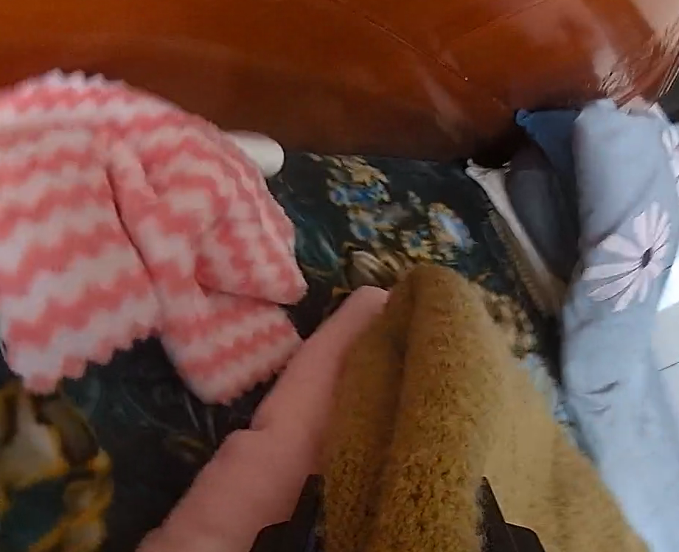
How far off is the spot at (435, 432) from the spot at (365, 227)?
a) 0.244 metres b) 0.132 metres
a)
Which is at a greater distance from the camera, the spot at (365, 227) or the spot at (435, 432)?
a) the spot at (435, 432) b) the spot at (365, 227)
b)
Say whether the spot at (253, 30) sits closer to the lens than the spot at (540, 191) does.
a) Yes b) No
a)
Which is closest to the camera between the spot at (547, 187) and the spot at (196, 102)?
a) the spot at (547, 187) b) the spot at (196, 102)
b)
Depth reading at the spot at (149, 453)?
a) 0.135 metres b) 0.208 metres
a)
